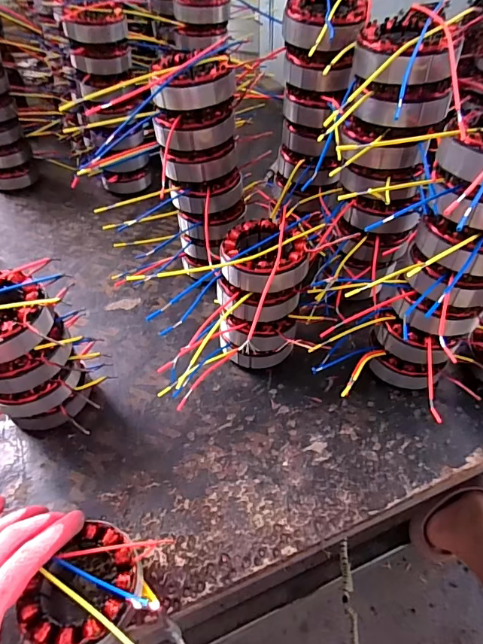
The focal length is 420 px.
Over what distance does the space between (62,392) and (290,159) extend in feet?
1.258

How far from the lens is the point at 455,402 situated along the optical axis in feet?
1.506

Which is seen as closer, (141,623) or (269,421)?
(141,623)

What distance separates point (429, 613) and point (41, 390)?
810 millimetres

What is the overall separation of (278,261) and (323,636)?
0.753 m

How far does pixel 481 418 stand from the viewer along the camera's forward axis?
0.445 m

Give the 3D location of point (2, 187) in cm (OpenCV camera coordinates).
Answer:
(-42.3, -23.8, 74.7)

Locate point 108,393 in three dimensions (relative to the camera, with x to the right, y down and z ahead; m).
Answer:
(-0.147, 0.079, 0.468)

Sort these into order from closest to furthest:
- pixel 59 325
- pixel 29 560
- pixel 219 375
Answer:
pixel 29 560 → pixel 59 325 → pixel 219 375

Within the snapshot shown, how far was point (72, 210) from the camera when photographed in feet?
2.368

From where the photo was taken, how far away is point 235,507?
385 millimetres

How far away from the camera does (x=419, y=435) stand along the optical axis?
43.2 centimetres

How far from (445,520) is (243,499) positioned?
458 mm

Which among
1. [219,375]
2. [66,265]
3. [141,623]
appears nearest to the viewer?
[141,623]

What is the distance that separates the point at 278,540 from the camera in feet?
1.199

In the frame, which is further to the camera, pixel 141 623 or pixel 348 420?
pixel 348 420

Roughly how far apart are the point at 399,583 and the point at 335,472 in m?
0.578

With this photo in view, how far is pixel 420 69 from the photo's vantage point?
0.348 m

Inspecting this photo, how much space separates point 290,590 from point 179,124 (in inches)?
27.63

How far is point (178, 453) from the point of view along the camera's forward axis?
0.421m

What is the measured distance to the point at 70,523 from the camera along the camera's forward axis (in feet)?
1.053

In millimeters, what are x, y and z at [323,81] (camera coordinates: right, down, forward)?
(88, -258, 452)

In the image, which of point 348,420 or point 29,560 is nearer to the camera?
point 29,560
